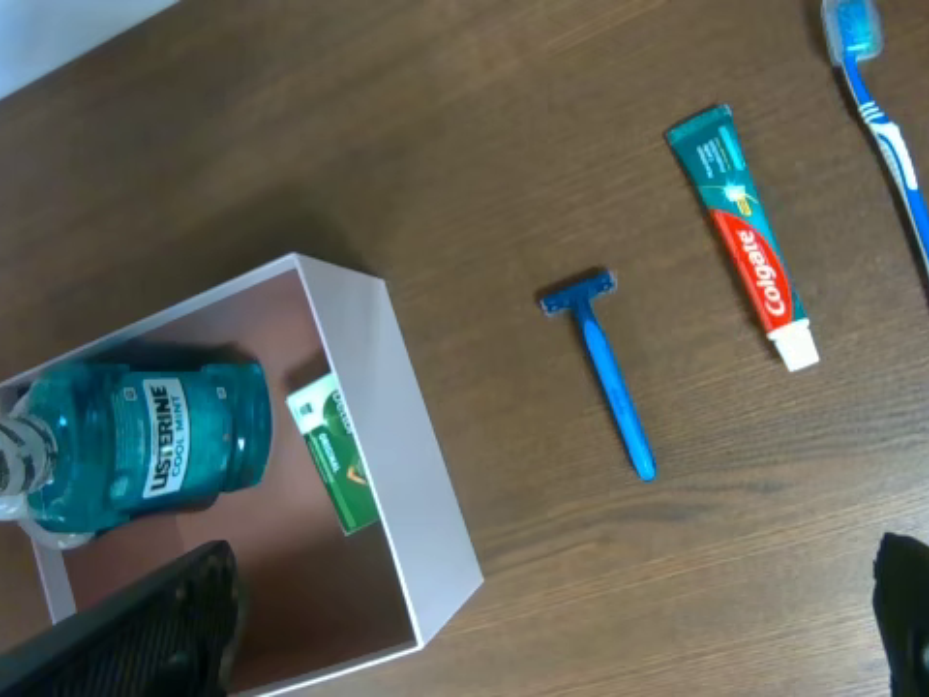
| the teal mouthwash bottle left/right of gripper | Left. |
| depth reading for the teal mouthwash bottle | 283 mm. |
